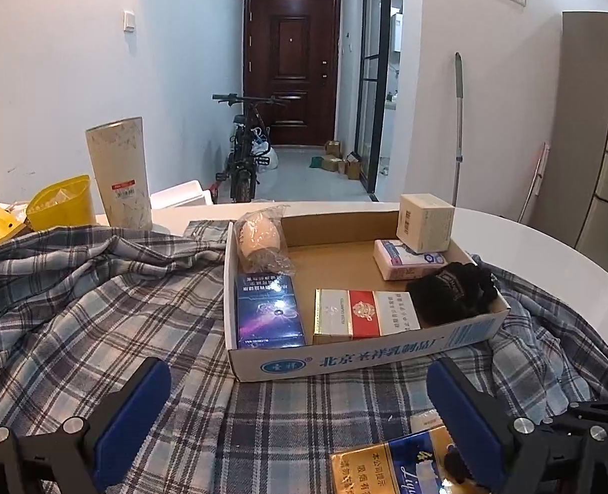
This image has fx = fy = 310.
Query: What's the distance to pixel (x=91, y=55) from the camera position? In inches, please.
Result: 27.3 inches
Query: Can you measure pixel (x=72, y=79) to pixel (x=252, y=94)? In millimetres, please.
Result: 3336 millimetres
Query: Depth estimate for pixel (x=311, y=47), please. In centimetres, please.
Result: 334.8 centimetres
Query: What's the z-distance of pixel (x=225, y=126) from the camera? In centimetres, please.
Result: 286.5 centimetres
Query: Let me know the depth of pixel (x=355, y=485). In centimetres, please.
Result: 12.6 centimetres
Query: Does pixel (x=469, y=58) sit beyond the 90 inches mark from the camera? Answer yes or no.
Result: no
